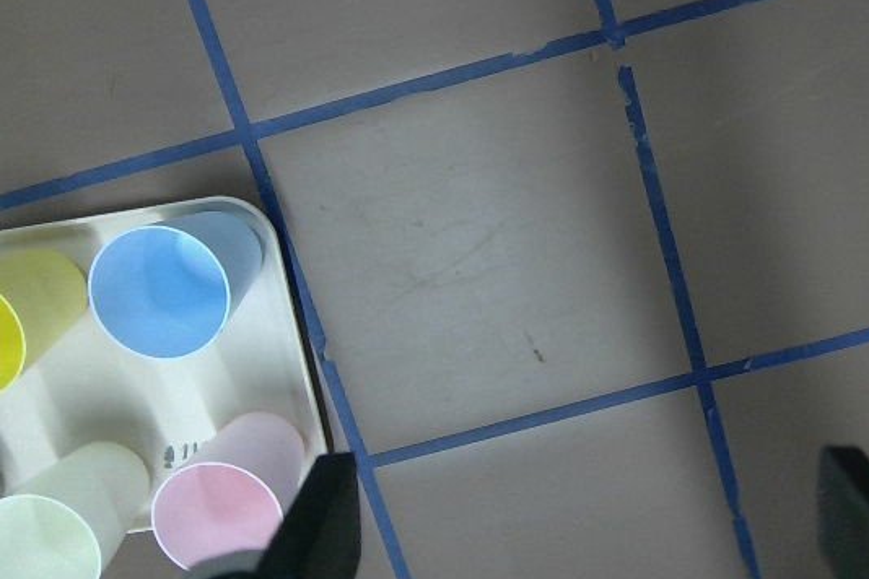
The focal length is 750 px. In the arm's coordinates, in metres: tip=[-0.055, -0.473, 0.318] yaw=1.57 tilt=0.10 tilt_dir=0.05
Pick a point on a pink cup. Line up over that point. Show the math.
Pink cup: at (222, 504)
Where the gripper would land: (542, 179)
Error right in the picture ≈ -0.206 m
Error up in the picture ≈ -0.199 m
Picture right, in the arm's axes = (cos(yaw), sin(yaw)) = (cos(1.57), sin(1.57)) = (0.001, 1.000)
Picture up, in the arm's axes = (-sin(yaw), cos(yaw)) = (-1.000, 0.001)
Move = error right × picture right + error up × picture up = -0.206 × (0.001, 1.000) + (-0.199) × (-1.000, 0.001) = (0.199, -0.206) m
New position = tip + move = (-0.055, -0.473) + (0.199, -0.206) = (0.144, -0.679) m
Length of the move = √(0.199² + (-0.206)²) = 0.286 m
Lined up to begin with (within 0.02 m)? 0.286 ≥ 0.02, so no
